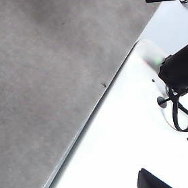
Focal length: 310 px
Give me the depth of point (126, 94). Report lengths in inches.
17.9
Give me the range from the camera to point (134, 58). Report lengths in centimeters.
50.0
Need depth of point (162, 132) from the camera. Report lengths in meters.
0.462
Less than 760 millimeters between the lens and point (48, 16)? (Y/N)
Y.
